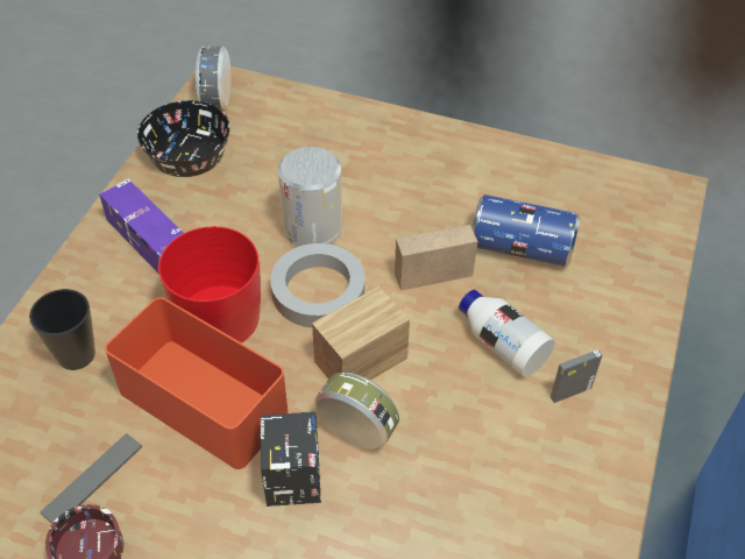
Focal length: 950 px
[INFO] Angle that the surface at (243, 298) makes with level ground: 88°
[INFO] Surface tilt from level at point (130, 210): 0°
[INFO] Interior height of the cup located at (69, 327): 7.4 centimeters
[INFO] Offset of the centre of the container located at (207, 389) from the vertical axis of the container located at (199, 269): 11.6 centimeters
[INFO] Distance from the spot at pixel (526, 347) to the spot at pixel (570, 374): 5.5 centimeters
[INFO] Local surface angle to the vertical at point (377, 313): 90°
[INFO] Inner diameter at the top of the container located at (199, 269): 10.5 centimeters
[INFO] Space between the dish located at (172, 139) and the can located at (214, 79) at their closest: 0.5 centimeters
